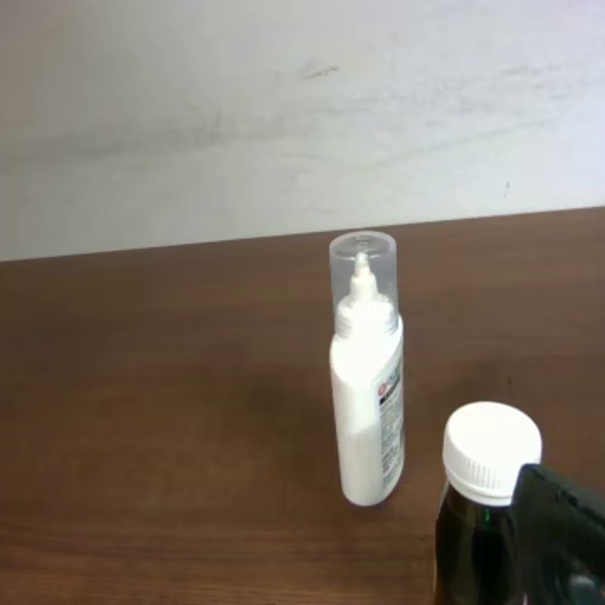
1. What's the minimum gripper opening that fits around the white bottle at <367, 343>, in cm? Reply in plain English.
The breadth of the white bottle at <367, 343> is about 3.3 cm.
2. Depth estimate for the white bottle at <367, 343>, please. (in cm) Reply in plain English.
Along the camera's viewing axis, the white bottle at <367, 343> is 24.5 cm out.
